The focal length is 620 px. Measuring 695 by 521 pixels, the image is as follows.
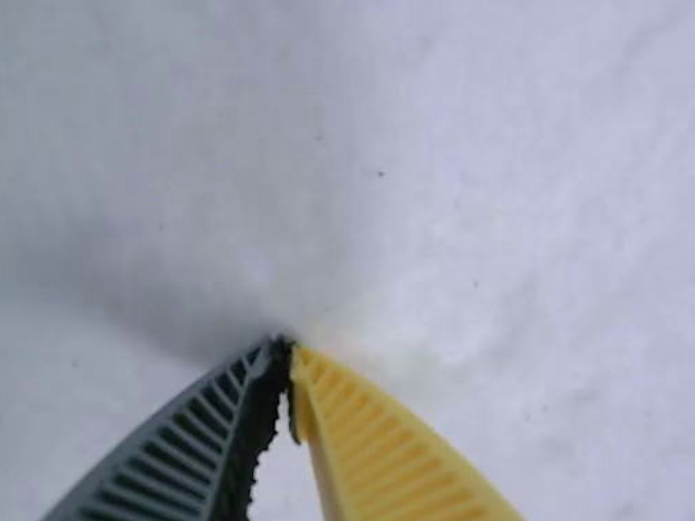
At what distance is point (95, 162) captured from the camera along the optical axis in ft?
0.432

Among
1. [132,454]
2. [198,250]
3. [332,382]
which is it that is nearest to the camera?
[132,454]

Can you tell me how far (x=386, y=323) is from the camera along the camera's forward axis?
0.490 ft

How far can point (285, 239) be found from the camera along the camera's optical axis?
140 millimetres

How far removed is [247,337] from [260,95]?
0.186 ft

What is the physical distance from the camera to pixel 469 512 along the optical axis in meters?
0.086

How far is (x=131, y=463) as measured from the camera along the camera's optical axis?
91mm

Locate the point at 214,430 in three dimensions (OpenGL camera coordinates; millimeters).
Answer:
(-22, -29, -104)

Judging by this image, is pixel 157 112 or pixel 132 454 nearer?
pixel 132 454

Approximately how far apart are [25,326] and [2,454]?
38mm

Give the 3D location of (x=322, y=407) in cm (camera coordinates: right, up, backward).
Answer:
(-0.4, -2.6, -10.8)

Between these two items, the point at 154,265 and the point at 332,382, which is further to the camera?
the point at 154,265

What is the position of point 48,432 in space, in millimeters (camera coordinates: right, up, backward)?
(-75, -43, -154)

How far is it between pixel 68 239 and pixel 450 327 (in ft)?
0.298

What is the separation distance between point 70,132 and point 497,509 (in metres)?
0.109

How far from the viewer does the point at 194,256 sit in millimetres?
140

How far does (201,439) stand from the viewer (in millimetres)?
100

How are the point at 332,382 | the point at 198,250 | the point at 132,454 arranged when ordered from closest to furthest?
the point at 132,454
the point at 332,382
the point at 198,250

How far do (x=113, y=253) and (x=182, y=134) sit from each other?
0.032 m

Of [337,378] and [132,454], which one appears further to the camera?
[337,378]

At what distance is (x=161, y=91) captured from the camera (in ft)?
0.419

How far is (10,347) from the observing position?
0.477 ft

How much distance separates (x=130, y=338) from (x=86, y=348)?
0.036 ft
